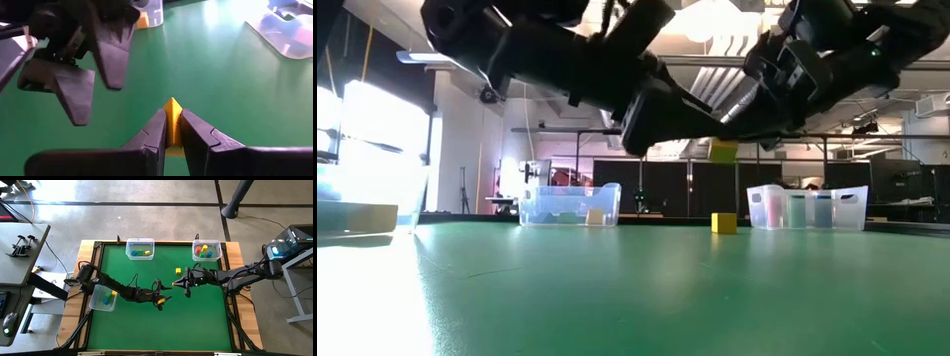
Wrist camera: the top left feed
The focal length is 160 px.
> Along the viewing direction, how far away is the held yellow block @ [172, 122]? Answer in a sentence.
The depth is 9.6 cm.
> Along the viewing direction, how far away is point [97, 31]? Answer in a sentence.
The depth is 11.6 cm.
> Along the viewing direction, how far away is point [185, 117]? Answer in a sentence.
The depth is 9.0 cm.
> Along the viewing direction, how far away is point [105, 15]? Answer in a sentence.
The depth is 12.4 cm.
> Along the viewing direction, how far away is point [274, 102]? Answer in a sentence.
The depth is 24.1 cm.
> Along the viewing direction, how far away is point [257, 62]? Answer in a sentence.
The depth is 30.3 cm.
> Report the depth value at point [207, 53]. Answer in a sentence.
I'd say 34.3 cm.
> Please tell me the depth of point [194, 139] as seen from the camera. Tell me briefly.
7.4 cm or so.
